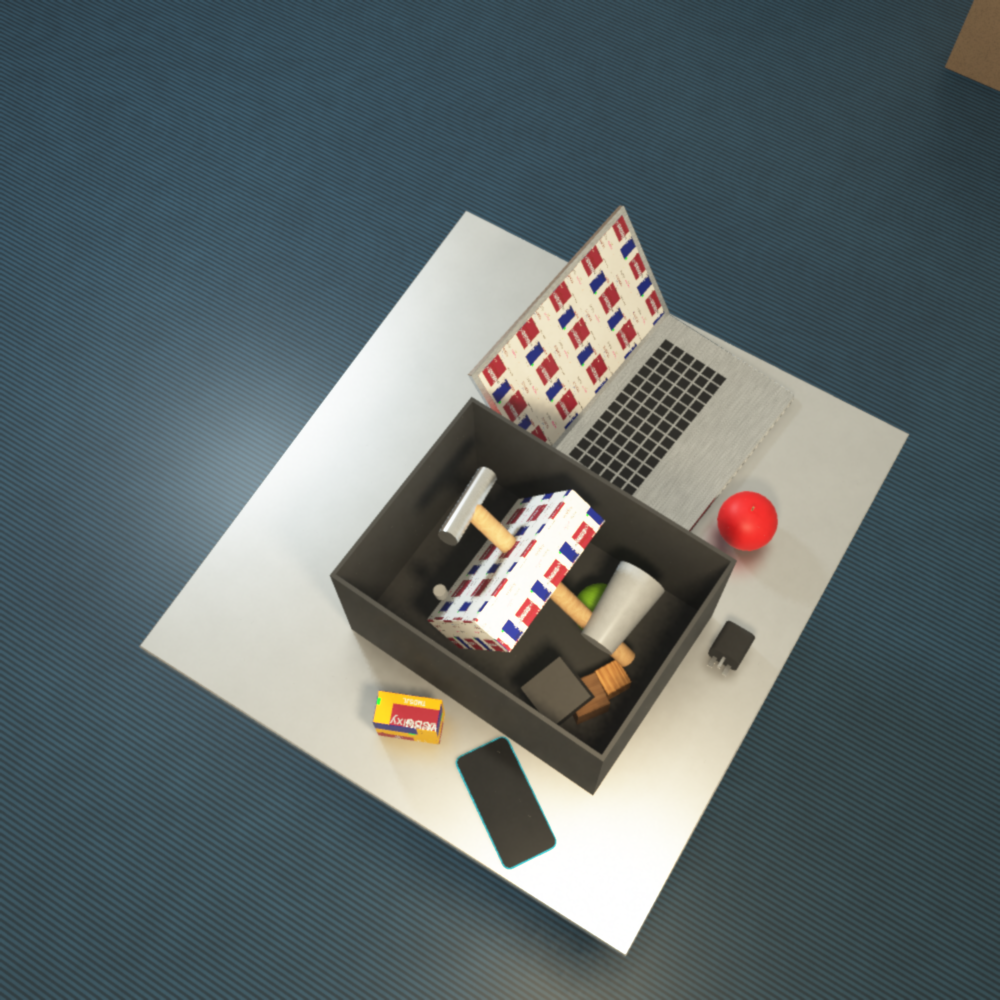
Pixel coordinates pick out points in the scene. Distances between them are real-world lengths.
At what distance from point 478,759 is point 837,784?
1014 mm

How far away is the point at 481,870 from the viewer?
235.0 centimetres

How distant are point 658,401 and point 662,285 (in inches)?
41.04

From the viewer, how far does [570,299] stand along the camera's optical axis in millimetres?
1769

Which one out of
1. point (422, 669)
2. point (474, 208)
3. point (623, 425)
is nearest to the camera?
point (422, 669)

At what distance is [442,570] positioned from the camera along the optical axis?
177.9cm

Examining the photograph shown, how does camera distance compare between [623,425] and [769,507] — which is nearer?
[769,507]

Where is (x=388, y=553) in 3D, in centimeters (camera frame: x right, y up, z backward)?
(-14.9, -7.1, -168.7)

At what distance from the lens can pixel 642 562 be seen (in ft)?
5.681

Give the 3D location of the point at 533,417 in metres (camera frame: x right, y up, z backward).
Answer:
(0.047, 0.117, -1.789)

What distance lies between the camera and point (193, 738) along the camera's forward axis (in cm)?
245.5

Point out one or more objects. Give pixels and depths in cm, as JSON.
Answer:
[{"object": "laptop", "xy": [629, 382], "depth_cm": 188.3}, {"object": "box", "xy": [517, 572], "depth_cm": 153.2}]

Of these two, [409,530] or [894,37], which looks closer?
[409,530]

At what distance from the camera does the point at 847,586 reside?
2559 mm

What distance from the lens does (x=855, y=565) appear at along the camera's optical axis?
8.453 feet

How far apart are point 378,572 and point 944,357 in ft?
5.290

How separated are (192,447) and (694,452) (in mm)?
1281

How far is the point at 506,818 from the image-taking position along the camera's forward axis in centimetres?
163.8
